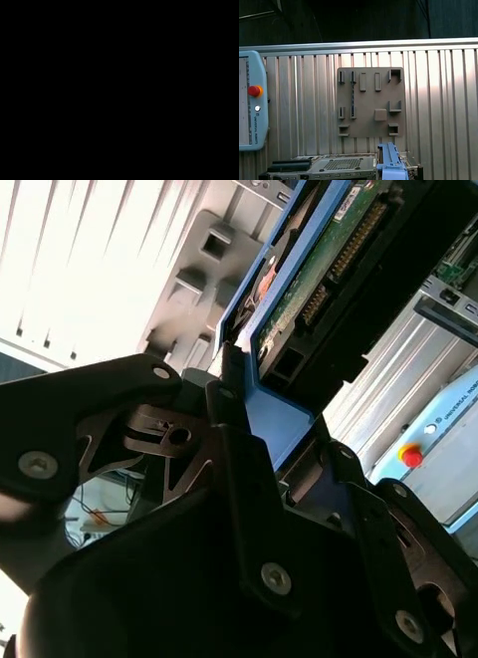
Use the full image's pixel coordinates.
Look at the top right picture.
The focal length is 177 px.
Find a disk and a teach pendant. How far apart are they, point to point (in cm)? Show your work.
Disk: pixel (391, 172), depth ~ 12.9 cm
Teach pendant: pixel (251, 102), depth ~ 51.0 cm
Difference in the image plane ~ 39.1 cm
Depth difference = 51.0 - 12.9 = 38.1 cm
Total distance = sqrt(difference in the image plane**2 + depth difference**2) = sqrt(39.1**2 + 38.1**2) = 54.6 cm
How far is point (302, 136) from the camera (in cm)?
55.0
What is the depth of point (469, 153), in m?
0.557
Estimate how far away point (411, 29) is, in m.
1.364
